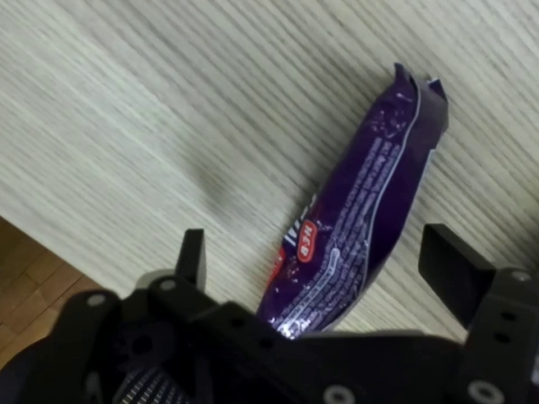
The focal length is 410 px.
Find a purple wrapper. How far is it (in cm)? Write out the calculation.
Location: (357, 210)
Endpoints: (324, 183), (401, 232)
Span in the image = √((401 − 324)² + (232 − 183)²) = 91 px
True span ≈ 3.3 cm
Depth = focal length × true span / span in the image = 410 × 3.3 / 91 = 14.9 cm
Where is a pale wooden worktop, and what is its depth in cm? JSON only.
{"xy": [99, 140], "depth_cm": 17.6}
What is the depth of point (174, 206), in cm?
18.6
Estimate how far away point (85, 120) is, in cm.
17.3
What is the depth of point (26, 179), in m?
0.187
